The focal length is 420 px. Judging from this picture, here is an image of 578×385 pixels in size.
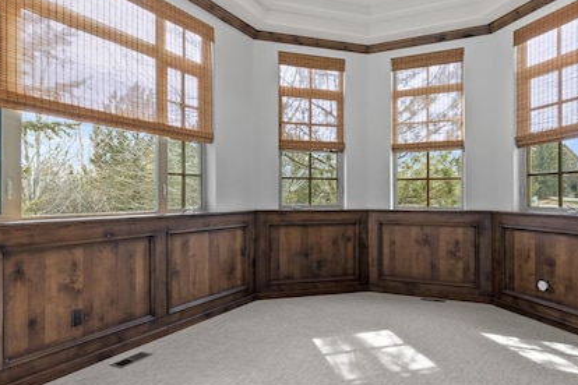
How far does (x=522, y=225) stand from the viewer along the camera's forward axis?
3922mm

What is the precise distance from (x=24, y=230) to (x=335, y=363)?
6.98 ft

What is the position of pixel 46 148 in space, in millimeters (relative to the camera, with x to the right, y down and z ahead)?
(-1595, -290, 2926)

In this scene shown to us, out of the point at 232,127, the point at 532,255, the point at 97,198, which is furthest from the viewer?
the point at 232,127

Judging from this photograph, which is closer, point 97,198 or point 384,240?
point 97,198

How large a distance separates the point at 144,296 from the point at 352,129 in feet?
9.80

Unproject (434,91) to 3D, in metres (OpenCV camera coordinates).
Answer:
(1.69, -1.16, 4.73)

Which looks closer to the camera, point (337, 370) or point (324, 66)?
point (337, 370)

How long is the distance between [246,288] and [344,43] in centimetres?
308

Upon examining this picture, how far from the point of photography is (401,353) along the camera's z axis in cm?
299

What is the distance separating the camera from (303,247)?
486 cm

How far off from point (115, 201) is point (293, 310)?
1.99 m

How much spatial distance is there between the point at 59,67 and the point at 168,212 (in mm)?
1468

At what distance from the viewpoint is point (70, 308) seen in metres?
2.90

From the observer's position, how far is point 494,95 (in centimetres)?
437

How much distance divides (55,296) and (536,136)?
418cm

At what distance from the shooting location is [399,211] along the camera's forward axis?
4.84 meters

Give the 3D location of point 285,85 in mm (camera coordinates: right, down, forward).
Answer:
(-22, -1241, 4922)

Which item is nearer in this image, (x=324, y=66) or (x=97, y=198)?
(x=97, y=198)

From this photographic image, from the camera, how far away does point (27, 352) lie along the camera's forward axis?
8.62 feet

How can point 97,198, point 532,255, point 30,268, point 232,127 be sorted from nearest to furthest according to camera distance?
1. point 30,268
2. point 97,198
3. point 532,255
4. point 232,127

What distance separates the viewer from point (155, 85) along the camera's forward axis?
11.9ft

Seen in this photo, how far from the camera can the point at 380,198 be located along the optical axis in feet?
16.5
